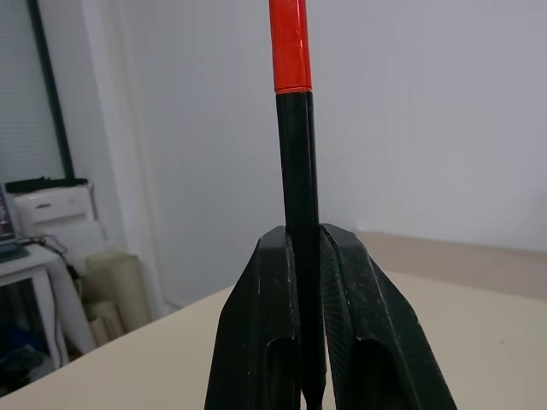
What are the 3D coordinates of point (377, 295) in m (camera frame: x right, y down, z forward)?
(0.020, 0.017, 0.066)

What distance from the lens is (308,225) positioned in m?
0.09

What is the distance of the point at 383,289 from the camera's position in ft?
0.22

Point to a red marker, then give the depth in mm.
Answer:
(290, 51), 89 mm

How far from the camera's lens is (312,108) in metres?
0.10

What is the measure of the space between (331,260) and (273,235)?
2.0 cm

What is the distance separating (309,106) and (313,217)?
3.1 cm

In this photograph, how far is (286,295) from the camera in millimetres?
64

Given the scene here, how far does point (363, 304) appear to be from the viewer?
6.3 centimetres

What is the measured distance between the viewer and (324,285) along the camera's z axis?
0.08 metres

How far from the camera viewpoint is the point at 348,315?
6.3cm

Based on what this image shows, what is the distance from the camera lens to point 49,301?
1095 mm

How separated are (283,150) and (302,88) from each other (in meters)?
0.02

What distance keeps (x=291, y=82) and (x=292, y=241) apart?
4.3 centimetres

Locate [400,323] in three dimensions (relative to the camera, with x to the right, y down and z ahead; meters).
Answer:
(0.023, 0.021, 0.061)
